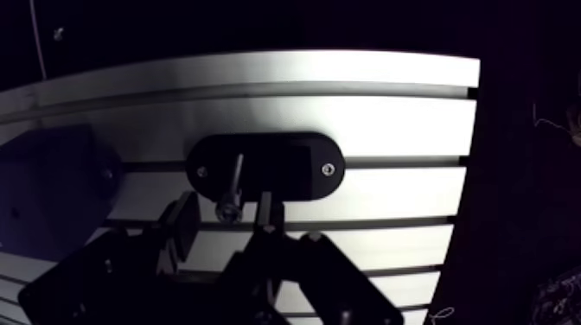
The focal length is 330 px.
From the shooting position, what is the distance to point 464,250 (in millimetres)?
1414

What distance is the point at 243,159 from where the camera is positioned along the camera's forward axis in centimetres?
20.9

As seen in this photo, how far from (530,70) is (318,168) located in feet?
4.528

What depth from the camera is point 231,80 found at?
0.198 metres

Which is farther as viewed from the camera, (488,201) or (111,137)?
(488,201)

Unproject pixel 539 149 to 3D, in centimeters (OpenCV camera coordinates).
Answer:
(116.3, -10.3, 119.6)

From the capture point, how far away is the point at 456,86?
20.1 cm

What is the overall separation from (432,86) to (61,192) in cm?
25.3

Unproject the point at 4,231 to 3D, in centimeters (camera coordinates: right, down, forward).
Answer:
(-20.4, 4.3, 17.2)

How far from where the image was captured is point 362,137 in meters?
0.211

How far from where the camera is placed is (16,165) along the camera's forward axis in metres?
0.150

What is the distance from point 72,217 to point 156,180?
0.069 m

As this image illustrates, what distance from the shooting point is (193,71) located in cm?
19.6

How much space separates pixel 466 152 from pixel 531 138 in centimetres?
136.9

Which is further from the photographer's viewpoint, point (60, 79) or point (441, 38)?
point (441, 38)

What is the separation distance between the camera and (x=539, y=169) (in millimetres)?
1236

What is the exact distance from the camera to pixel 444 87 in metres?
0.202

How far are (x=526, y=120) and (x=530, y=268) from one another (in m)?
0.923

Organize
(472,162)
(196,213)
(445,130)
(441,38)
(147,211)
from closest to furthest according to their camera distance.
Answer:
(196,213)
(445,130)
(147,211)
(441,38)
(472,162)

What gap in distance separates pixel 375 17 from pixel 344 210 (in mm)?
1012

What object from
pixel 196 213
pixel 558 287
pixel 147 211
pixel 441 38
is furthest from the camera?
pixel 558 287

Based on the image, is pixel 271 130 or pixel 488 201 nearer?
pixel 271 130

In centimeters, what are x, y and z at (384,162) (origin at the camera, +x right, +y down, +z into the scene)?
(6.7, -0.7, 22.3)
